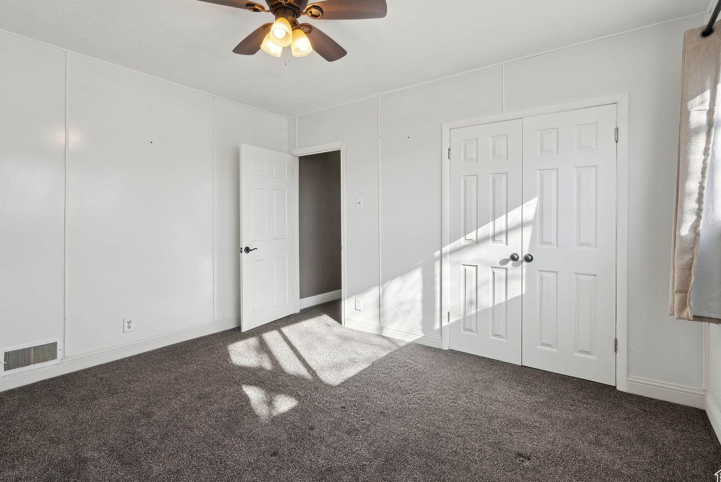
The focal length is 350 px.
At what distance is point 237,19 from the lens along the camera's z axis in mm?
2327

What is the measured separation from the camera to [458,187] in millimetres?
3198

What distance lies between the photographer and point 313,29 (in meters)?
2.06

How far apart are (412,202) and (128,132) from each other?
2.69 m

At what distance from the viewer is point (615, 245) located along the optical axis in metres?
2.51

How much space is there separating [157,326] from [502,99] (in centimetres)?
377

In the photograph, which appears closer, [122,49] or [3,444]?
[3,444]

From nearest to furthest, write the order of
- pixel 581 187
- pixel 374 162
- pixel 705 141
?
pixel 705 141 → pixel 581 187 → pixel 374 162

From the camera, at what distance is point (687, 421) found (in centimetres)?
212

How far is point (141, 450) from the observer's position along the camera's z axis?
6.15 feet

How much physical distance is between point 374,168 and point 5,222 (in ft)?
9.98

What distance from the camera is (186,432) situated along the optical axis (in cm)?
202

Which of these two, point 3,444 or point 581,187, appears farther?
point 581,187

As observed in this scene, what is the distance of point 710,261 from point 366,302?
277cm

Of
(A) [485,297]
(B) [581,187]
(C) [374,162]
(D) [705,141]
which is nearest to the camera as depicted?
(D) [705,141]

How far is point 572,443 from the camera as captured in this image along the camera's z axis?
6.28ft

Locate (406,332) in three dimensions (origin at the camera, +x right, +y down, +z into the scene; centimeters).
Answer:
(47, 93, 358)

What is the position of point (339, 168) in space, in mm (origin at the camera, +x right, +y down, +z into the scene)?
(-331, -1164, 5587)

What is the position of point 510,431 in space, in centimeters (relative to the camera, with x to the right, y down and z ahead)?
(86, 110, 203)

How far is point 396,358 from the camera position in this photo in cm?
311

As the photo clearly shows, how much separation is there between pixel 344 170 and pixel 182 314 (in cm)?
228

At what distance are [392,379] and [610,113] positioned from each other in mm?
2528

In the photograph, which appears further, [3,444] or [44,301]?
[44,301]
